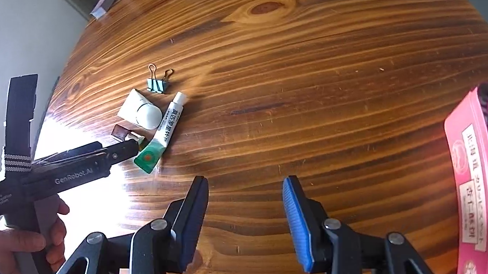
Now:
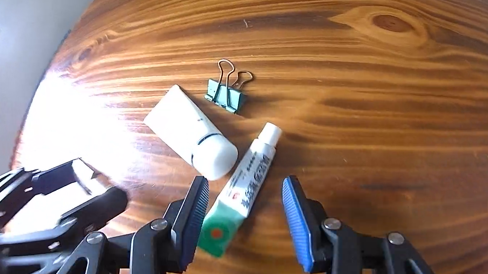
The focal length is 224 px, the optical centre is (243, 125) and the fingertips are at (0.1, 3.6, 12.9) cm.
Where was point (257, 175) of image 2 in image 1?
[170, 121]
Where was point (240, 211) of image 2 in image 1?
[162, 144]
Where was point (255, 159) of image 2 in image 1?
[169, 112]
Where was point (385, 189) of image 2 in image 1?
[249, 111]
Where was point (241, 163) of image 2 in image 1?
[163, 118]
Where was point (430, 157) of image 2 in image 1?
[287, 83]
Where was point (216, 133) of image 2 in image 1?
[148, 103]
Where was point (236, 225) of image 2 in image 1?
[159, 152]
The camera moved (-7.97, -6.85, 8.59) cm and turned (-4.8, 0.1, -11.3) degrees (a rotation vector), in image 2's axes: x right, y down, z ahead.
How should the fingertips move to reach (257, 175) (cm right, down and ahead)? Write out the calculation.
In image 1: (170, 121)
Lens distortion: small
Without the rotation = (170, 121) rotated by (4.8, -0.1, 11.3) degrees = (173, 88)
Shift in y = 88 - 175 = -87 px
Pixels from centre = 88 - 125 = -37 px
Depth = (focal length · move down - pixels from centre · move ahead) / shift = (224 · (-6.85) - (-37) · 8.59) / (-87) = (-1534.4 - (-317.83)) / (-87) = -1216.57 / (-87) = 14.0 cm
Right of the camera = (x - centre x) · depth / focal length = (257 - 243) · 14.0 / 224 = 0.9 cm
Down from the camera = (y - centre y) · depth / focal length = (175 - 125) · 14.0 / 224 = 3.1 cm
From the fingertips = (right, down, depth) - fingertips = (0.9, 3.1, 14.0) - (0.1, 3.6, 12.9) = (0.8, -0.5, 1.1) cm
Between the fingers? maybe
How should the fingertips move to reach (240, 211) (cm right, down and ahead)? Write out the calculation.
In image 1: (162, 144)
Lens distortion: small
Without the rotation = (162, 144) rotated by (4.8, -0.1, 11.3) degrees = (161, 109)
Shift in y = 109 - 211 = -102 px
Pixels from centre = 109 - 125 = -16 px
Depth = (focal length · move down - pixels from centre · move ahead) / shift = (224 · (-6.85) - (-16) · 8.59) / (-102) = (-1534.4 - (-137.44)) / (-102) = -1396.96 / (-102) = 13.7 cm
Right of the camera ≈ -0.2 cm
Down from the camera ≈ 5.5 cm
From the fingertips = (right, down, depth) - fingertips = (-0.2, 5.5, 13.7) - (0.1, 3.6, 12.9) = (-0.3, 1.9, 0.8) cm
Between the fingers? no
